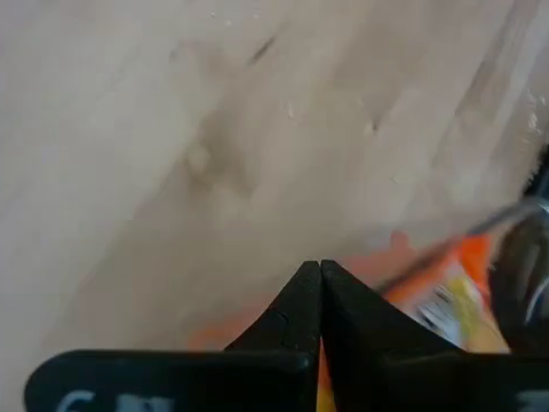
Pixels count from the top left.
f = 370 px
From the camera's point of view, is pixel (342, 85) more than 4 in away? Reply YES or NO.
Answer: YES
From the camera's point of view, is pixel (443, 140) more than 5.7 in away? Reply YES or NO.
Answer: YES
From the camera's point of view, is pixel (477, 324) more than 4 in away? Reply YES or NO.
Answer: YES
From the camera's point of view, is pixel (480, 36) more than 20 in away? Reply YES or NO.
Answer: NO
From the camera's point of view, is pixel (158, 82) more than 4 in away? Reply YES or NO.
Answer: YES
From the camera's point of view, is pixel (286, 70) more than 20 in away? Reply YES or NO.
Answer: NO
